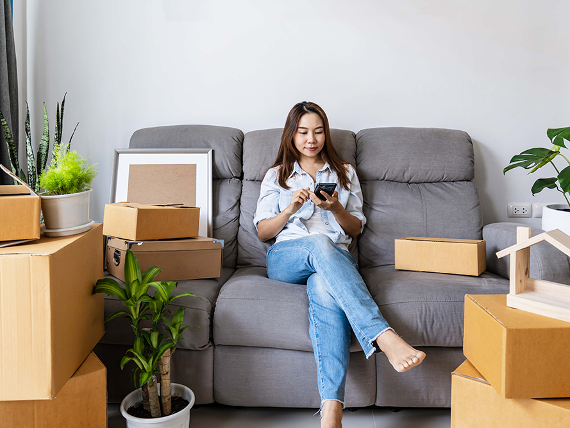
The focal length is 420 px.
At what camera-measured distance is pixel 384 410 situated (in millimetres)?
1496

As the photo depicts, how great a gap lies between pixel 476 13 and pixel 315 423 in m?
2.14

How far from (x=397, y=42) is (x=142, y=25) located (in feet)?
4.53

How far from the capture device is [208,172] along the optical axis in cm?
206

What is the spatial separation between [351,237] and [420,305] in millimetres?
581

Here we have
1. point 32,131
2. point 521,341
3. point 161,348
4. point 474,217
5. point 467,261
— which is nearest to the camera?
point 521,341

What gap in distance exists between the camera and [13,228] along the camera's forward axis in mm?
1042

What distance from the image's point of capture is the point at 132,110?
7.66 feet

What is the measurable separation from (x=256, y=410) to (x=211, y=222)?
34.7 inches

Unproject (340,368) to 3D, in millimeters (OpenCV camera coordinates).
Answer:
(172, 475, 1283)

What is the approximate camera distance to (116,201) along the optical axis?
6.85 feet

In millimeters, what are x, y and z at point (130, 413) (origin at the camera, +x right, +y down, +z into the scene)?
(-460, 594, 1258)

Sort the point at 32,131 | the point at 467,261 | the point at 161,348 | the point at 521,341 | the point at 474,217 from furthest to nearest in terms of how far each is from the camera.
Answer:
the point at 32,131
the point at 474,217
the point at 467,261
the point at 161,348
the point at 521,341

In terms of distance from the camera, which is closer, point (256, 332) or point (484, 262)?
point (256, 332)

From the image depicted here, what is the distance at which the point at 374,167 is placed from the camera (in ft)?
6.69

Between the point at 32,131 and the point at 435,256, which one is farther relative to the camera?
the point at 32,131

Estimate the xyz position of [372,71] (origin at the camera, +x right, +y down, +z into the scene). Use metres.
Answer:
(0.47, -0.77, 2.25)

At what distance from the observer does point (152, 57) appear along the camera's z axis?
2.30 meters

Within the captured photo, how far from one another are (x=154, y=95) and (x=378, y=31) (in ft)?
4.13

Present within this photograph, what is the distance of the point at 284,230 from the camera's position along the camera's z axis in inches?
72.9

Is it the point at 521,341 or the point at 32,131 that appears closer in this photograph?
the point at 521,341

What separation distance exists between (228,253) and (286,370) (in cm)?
74

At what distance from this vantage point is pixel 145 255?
154cm
